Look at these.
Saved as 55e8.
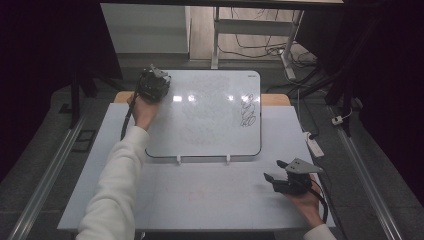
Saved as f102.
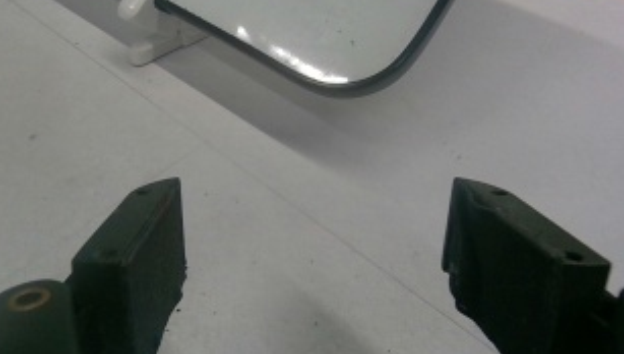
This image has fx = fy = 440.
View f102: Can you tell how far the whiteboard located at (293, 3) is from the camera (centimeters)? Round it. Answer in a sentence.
The camera is 17 centimeters from the whiteboard located at (293, 3).

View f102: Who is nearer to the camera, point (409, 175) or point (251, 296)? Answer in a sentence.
It looks like point (251, 296) is nearer.

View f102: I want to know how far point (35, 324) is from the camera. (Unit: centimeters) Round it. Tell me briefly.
Somewhere near 6 centimeters.

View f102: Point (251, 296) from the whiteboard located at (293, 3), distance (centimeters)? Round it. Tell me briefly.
roughly 11 centimeters

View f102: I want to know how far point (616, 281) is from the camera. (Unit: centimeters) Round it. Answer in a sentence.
The depth is 17 centimeters.

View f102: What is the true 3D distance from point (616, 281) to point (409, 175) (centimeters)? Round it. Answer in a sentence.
It comes to 8 centimeters.

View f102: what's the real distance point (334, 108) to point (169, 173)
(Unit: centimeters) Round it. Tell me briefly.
Straight line: 8 centimeters.

